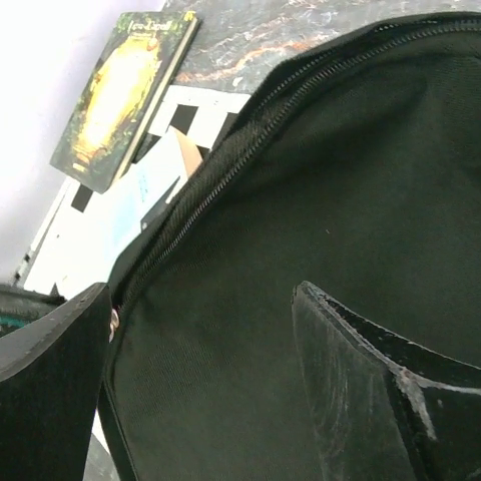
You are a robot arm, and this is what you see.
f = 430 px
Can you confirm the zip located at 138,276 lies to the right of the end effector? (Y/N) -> N
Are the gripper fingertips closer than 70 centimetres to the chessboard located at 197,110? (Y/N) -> Y
